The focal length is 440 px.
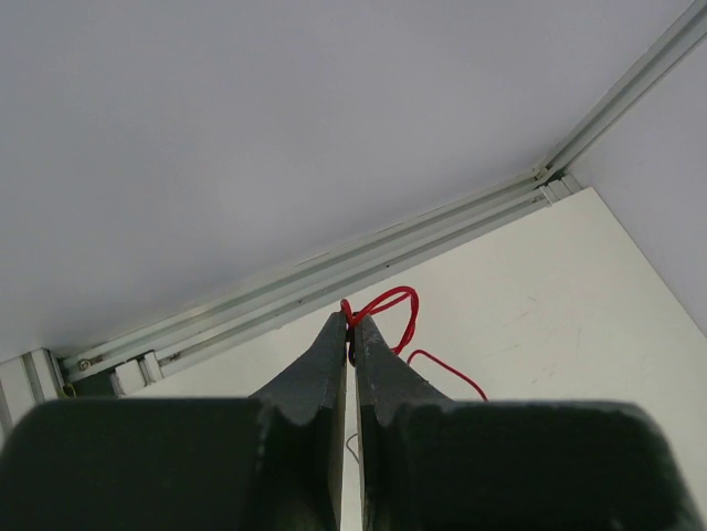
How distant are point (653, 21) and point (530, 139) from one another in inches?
6.86

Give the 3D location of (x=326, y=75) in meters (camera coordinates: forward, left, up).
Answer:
(0.279, 0.019, 0.127)

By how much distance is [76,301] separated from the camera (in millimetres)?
381

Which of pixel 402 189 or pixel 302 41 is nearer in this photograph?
pixel 302 41

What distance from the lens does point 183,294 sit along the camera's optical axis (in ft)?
1.586

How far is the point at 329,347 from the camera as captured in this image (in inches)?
4.23

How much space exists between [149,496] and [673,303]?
0.738 m

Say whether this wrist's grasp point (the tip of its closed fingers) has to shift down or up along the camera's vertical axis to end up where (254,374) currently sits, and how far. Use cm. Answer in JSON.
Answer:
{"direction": "down", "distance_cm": 9.1}

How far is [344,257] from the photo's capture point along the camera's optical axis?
0.570 m

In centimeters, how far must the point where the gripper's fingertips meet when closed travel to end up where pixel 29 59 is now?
17.7

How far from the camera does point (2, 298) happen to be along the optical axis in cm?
32.3

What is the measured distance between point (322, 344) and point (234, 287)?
0.439m

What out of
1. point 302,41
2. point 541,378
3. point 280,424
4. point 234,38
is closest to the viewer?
point 280,424

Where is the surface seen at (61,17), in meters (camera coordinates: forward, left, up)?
(0.173, 0.119, 0.103)

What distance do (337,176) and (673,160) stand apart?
1.456 feet

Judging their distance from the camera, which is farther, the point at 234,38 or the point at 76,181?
the point at 76,181

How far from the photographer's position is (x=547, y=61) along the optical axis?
0.405m

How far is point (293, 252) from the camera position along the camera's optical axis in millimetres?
530

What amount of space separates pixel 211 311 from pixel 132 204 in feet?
0.733

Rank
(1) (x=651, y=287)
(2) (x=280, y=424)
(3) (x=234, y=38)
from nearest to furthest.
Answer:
(2) (x=280, y=424), (3) (x=234, y=38), (1) (x=651, y=287)

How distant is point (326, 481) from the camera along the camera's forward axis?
5.7 centimetres

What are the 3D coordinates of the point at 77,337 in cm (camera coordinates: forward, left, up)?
(44.8, 29.0, -6.8)

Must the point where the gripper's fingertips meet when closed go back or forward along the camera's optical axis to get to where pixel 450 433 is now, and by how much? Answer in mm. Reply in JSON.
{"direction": "back", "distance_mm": 118}

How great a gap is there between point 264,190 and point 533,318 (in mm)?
377

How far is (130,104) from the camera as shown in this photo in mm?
227

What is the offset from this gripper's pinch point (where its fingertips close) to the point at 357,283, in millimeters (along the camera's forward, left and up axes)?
(383, -3, 3)
